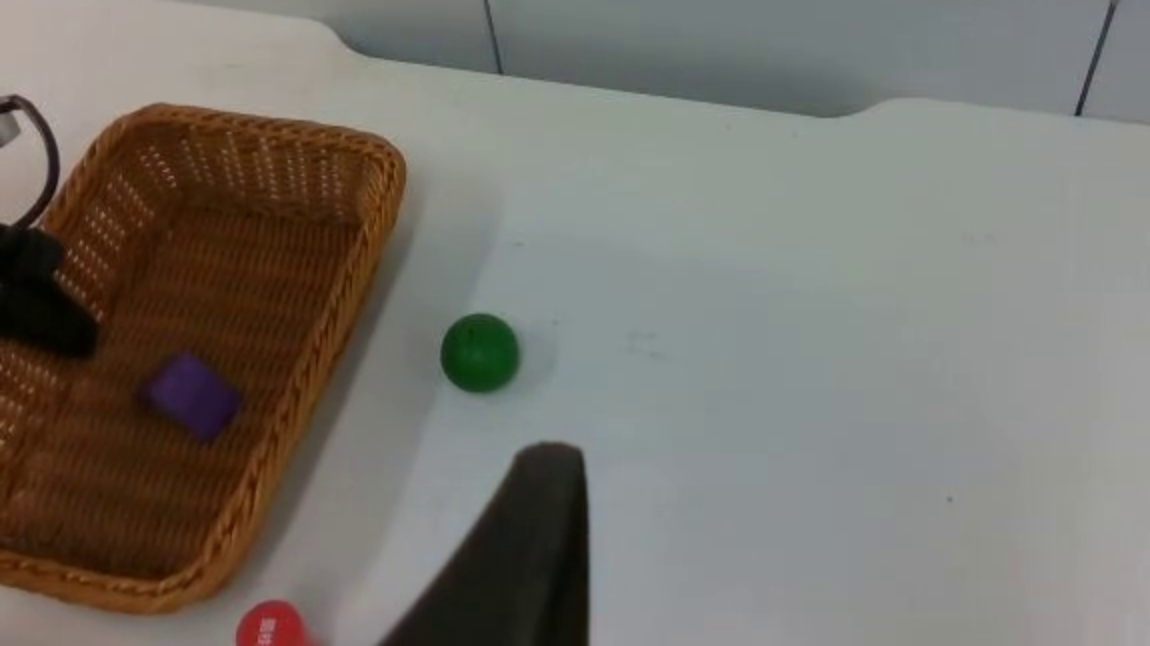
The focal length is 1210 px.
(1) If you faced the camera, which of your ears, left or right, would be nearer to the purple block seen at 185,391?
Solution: Right.
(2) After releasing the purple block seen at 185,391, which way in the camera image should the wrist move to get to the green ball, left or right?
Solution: Right.
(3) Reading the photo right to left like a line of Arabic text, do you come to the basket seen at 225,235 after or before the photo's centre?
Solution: After.
